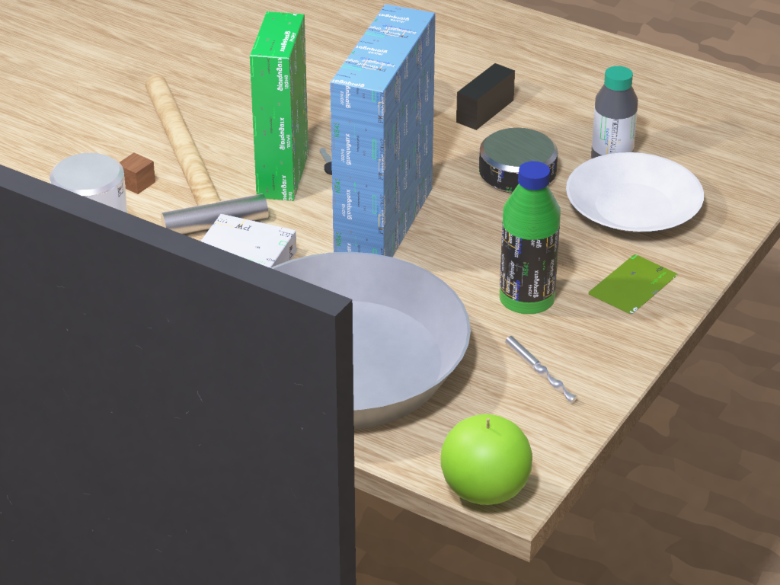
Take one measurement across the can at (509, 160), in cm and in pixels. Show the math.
Physical span ≈ 8.4 cm
Endpoints: (479, 160), (557, 160)
Span in pixels = 557 - 479 = 78 px
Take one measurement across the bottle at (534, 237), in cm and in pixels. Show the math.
Physical span ≈ 5.5 cm
Endpoints: (502, 236), (558, 239)
Span in pixels = √((558 - 502)² + (239 - 236)²) = 56 px
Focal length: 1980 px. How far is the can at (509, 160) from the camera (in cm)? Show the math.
Distance = focal length · physical span / span in pixels = 1980 · 8.4 / 78 = 213.2 cm
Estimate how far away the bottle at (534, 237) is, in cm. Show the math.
Distance = focal length · physical span / span in pixels = 1980 · 5.5 / 56 = 194.5 cm
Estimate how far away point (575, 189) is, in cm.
212.0
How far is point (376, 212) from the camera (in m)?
1.99
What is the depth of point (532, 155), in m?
2.14
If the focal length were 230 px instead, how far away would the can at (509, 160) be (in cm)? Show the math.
Distance = focal length · physical span / span in pixels = 230 · 8.4 / 78 = 24.8 cm
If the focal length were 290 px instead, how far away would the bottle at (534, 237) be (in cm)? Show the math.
Distance = focal length · physical span / span in pixels = 290 · 5.5 / 56 = 28.5 cm
